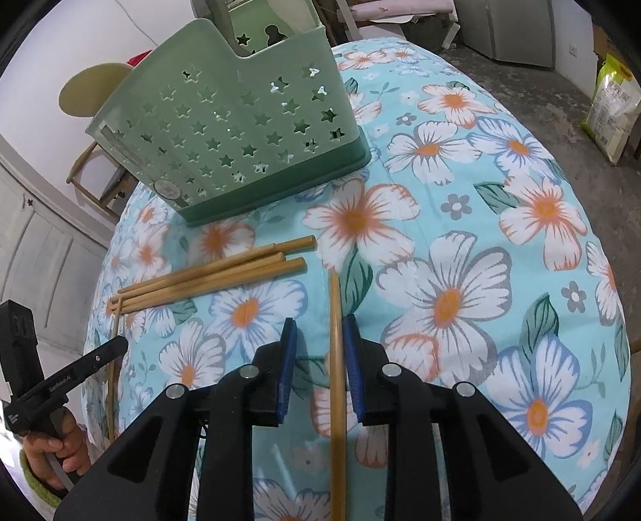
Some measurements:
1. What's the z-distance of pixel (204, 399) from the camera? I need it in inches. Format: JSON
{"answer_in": 2.6}
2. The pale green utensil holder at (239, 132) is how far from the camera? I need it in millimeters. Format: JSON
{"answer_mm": 133}
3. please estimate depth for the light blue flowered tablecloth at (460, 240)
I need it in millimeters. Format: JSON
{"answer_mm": 113}
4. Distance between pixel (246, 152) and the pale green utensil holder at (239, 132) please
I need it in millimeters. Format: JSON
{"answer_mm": 17}
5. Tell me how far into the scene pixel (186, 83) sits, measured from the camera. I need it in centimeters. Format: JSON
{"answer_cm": 9.4}
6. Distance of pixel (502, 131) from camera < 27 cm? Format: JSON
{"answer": true}
